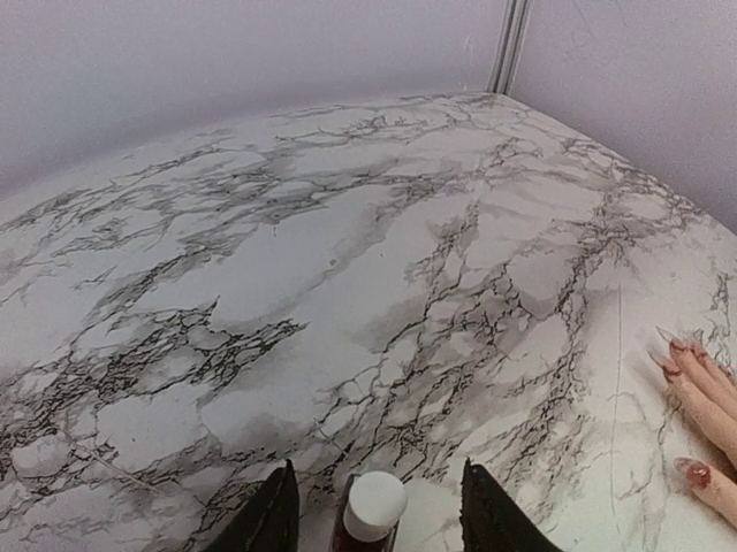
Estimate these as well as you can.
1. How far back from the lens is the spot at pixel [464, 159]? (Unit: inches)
15.5
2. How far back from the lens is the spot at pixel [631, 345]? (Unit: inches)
8.8
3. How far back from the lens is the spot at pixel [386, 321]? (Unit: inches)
8.7
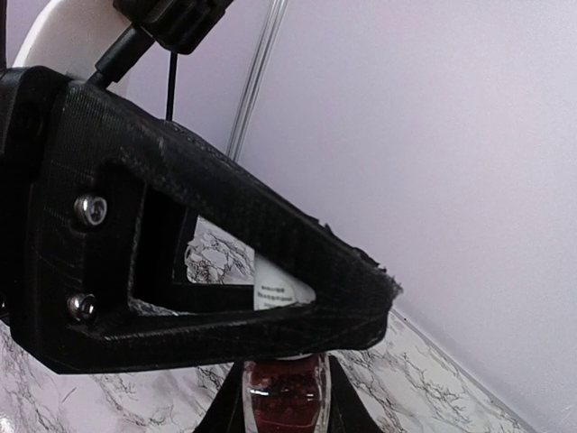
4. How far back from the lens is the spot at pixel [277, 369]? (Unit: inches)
2.8
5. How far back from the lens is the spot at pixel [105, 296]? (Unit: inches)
2.4
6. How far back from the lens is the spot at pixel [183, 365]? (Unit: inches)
2.5
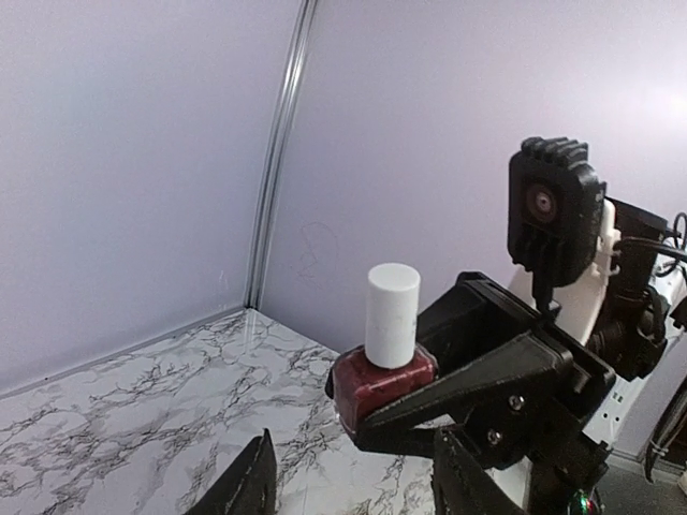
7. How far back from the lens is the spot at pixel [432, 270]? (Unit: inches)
27.5
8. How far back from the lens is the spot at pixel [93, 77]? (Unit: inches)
15.9
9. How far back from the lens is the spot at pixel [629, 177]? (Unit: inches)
19.1
